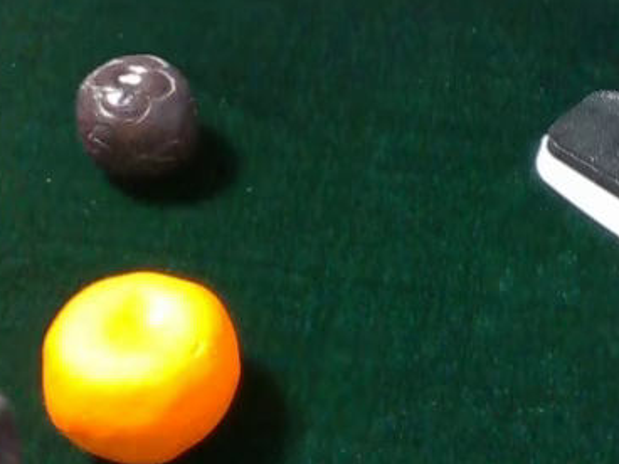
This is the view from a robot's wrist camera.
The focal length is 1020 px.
camera distance: the spot at column 483, row 463 less than the spot at column 544, row 254? Yes or no? Yes
Compute the norm of the vector from the spot at column 544, row 254 to the spot at column 278, row 417. My estimate is 5.9in.
camera to the spot at column 278, row 417 distance pls I'd estimate 17.1in.
Estimate the distance from the camera to the spot at column 79, row 34. I'd estimate 23.7in.
Estimate how far the spot at column 169, row 414 lies from the spot at column 79, row 34 in the physical scene. Roughly 11.6in in a straight line.
What's nearer the camera in this picture, the spot at column 492, row 286 or the spot at column 169, row 414? That would be the spot at column 169, row 414.
